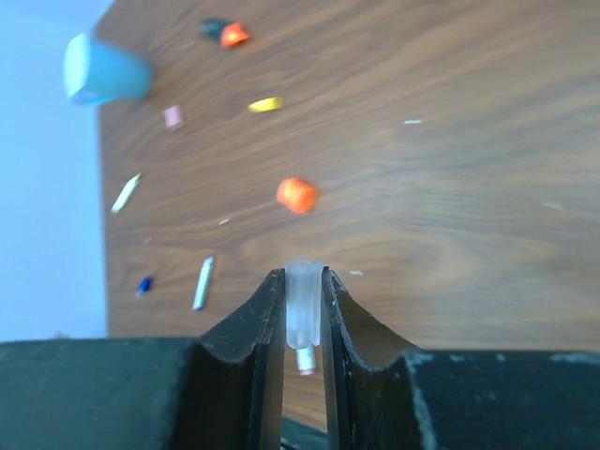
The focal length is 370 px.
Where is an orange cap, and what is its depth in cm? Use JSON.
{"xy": [297, 195], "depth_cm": 36.7}
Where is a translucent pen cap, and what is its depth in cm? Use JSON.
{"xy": [303, 300], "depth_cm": 15.0}
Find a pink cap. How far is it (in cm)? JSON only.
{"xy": [172, 115], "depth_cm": 55.6}
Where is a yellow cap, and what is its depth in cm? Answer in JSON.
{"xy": [265, 104], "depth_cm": 40.7}
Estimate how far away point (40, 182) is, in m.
0.745
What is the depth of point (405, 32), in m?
0.301
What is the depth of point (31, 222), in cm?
73.0
